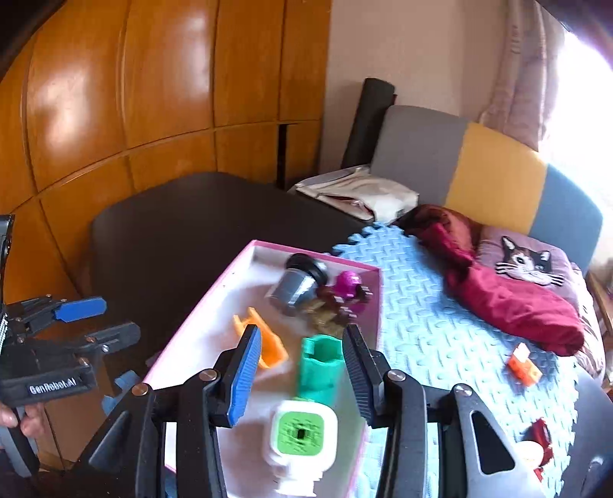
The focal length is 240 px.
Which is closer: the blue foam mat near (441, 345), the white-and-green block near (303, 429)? The white-and-green block sits closer.
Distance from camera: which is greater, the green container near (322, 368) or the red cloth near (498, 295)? The red cloth, I'd say.
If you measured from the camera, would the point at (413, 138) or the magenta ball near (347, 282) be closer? The magenta ball near (347, 282) is the nearer one.
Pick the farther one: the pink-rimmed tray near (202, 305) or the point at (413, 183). I'd go with the point at (413, 183).
